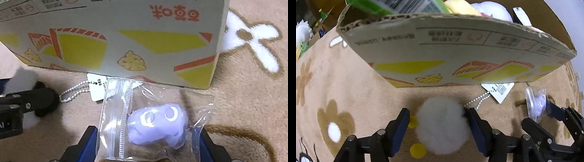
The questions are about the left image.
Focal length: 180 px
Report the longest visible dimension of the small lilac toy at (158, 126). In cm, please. 4.5 centimeters
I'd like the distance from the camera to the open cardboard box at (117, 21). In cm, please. 9.8 centimeters
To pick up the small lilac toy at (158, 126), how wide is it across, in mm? 27 millimeters
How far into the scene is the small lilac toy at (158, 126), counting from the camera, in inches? 4.8 inches
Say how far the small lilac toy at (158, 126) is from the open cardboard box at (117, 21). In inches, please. 2.9 inches
